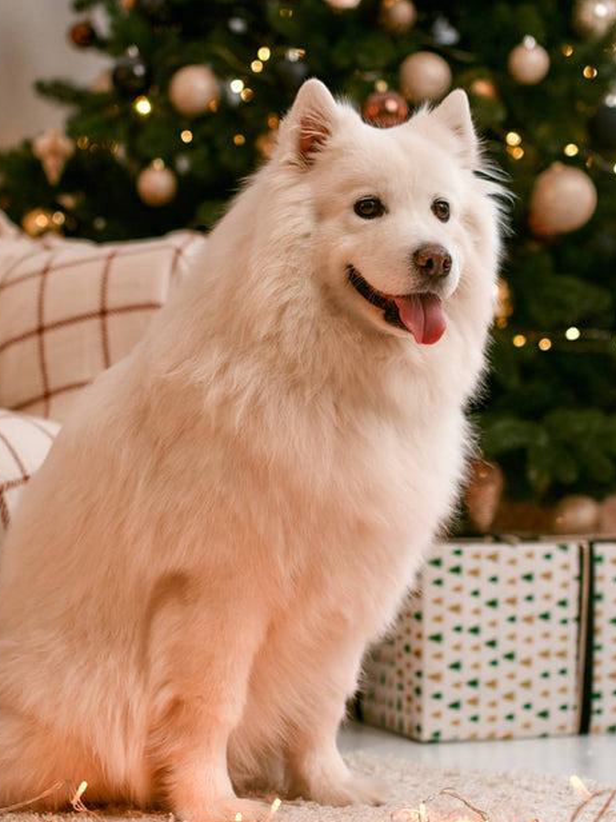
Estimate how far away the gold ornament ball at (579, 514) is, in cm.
271.3
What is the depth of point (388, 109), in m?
2.39
